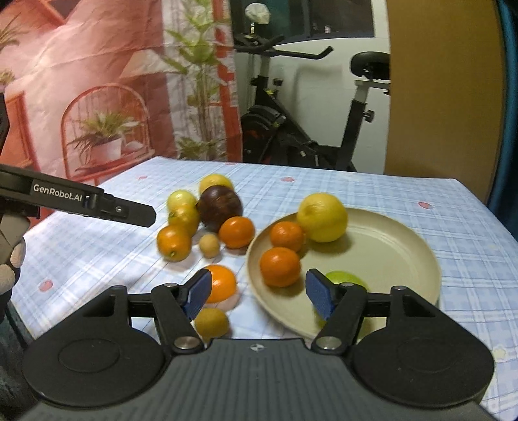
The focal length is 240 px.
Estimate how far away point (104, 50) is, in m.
0.67
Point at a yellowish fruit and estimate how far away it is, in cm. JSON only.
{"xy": [212, 322], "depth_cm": 17.1}
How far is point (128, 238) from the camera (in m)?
0.32
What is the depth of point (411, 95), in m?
0.46
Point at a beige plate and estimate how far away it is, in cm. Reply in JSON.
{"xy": [388, 246], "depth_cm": 25.0}
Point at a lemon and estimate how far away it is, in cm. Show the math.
Pixel: (322, 217)
Opposite edges: (309, 195), (336, 240)
Apparent size = sqrt((336 - 309)^2 + (240 - 195)^2) = 52 px
Actual size: about 5.7 cm
Distance = focal length * actual size / apparent size = 240 * 5.7 / 52 = 26.3 cm
